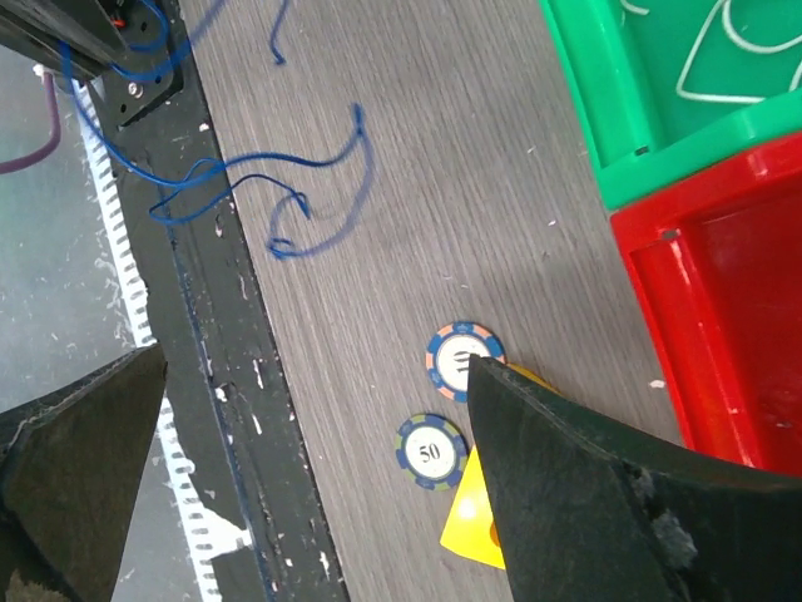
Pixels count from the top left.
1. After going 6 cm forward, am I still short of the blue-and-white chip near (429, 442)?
no
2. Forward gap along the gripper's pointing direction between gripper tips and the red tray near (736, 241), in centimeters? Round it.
7 cm
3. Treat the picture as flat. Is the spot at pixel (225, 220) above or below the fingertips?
above
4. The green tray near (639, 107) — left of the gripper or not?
no
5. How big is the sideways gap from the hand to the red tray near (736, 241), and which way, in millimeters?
159 mm right
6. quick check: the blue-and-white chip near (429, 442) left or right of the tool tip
right
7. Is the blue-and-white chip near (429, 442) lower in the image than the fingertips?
yes
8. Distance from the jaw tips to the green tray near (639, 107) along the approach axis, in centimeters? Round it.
9 cm
